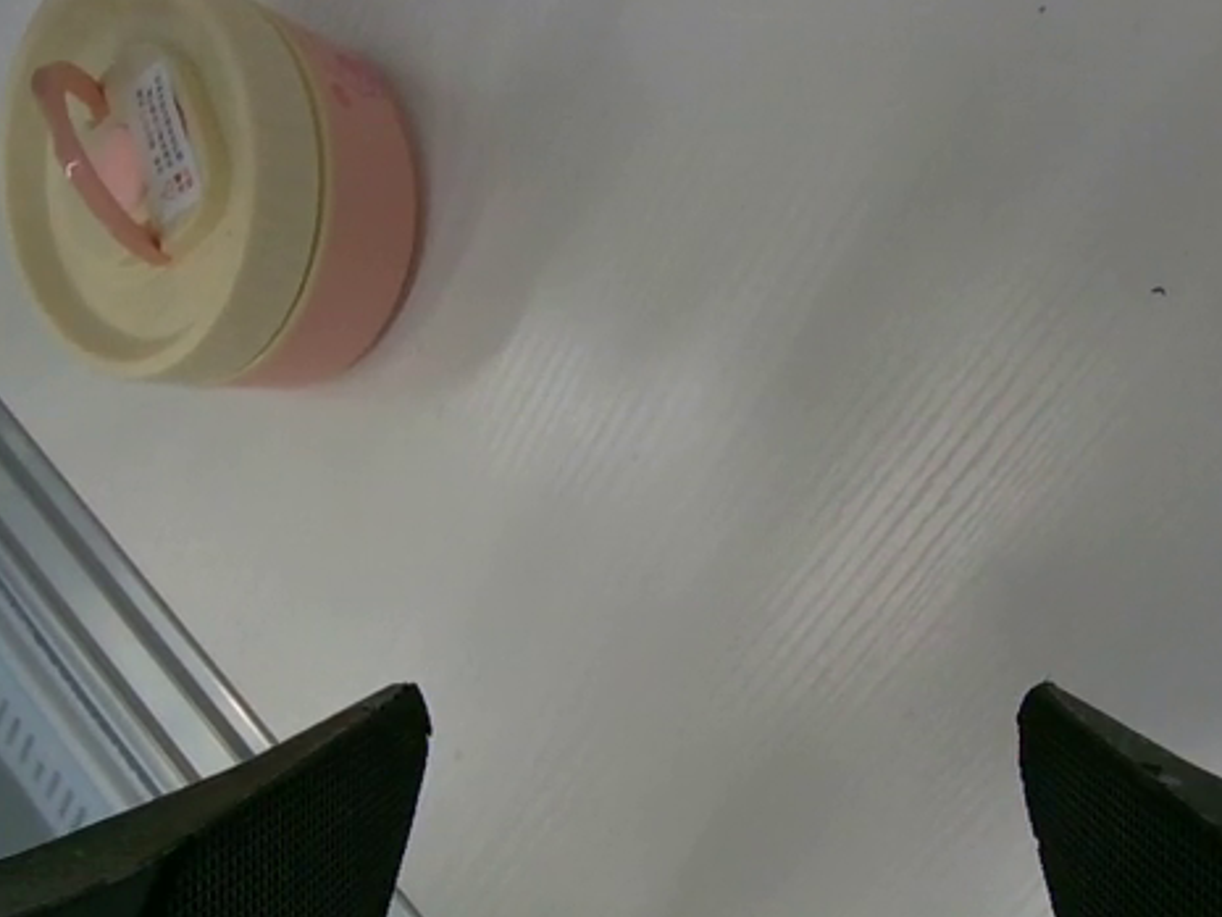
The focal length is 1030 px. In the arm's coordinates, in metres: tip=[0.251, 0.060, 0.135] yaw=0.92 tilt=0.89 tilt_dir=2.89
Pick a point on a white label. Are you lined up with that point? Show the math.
White label: pixel (158, 124)
Going straight down, the gripper lands at: (933, 621)
Gap right in the picture ≈ -0.201 m
Gap up in the picture ≈ 0.131 m
Picture right, in the arm's axes = (cos(yaw), sin(yaw)) = (cos(0.92), sin(0.92)) = (0.606, 0.796)
Picture up, in the arm's axes = (-sin(yaw), cos(yaw)) = (-0.796, 0.606)
Move = gap right × picture right + gap up × picture up = -0.201 × (0.606, 0.796) + 0.131 × (-0.796, 0.606) = (-0.226, -0.081) m
Goal = tip + move = (0.251, 0.060) + (-0.226, -0.081) = (0.025, -0.021) m
Distance to move = √((-0.226)² + (-0.081)²) = 0.240 m
Lined up (within 0.02 m)? 0.240 ≥ 0.02, so no
